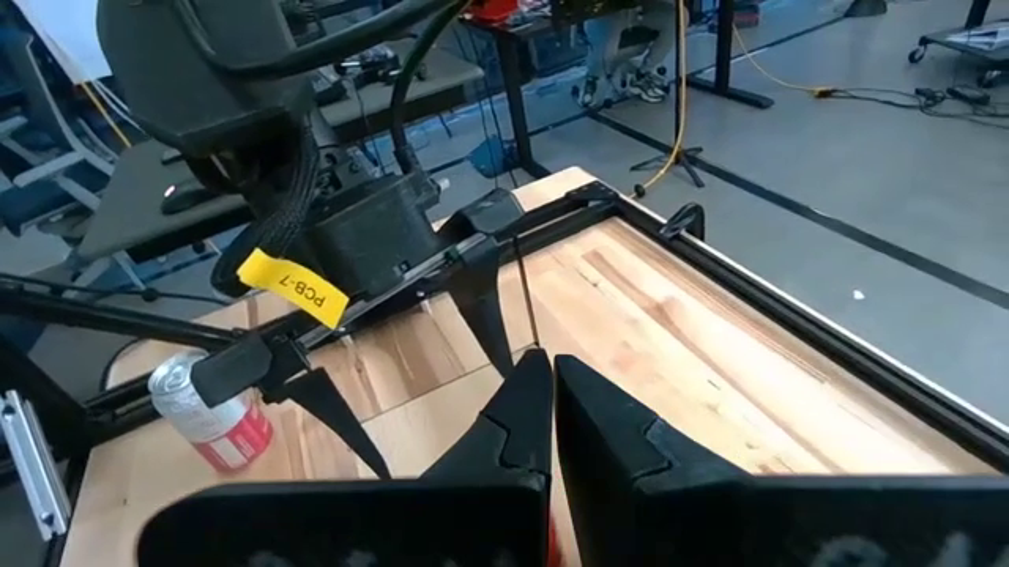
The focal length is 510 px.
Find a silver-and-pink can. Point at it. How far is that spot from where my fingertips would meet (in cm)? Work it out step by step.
Where the fingertips would meet: pixel (564, 370), depth ≈ 10.9 cm
Silver-and-pink can: pixel (229, 432), depth ≈ 48.9 cm
Ahead = object depth - fingertip depth = 48.9 - 10.9 = 38.0 cm
Right of the fingertips ≈ -28.5 cm
Down from the fingertips ≈ 12.5 cm
Straight-line distance = sqrt(ahead^2 + right^2 + down^2) = sqrt(38.0^2 + (-28.5)^2 + 12.5^2) = 49.1 cm
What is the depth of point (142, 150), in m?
1.326
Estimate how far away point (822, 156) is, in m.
2.481
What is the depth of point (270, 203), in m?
0.243
